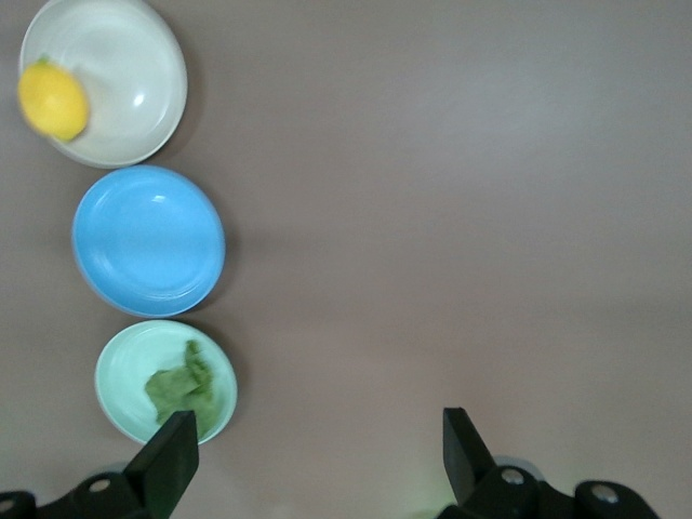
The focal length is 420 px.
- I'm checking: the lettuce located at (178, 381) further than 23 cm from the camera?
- Yes
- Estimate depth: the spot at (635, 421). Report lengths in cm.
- It's 58.5 cm away.
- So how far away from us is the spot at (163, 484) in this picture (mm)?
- About 122 mm from the camera.
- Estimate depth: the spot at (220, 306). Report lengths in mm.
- Maybe 564 mm.
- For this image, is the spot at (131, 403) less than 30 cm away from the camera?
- No
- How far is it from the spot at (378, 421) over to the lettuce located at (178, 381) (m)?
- Roughly 0.283 m.
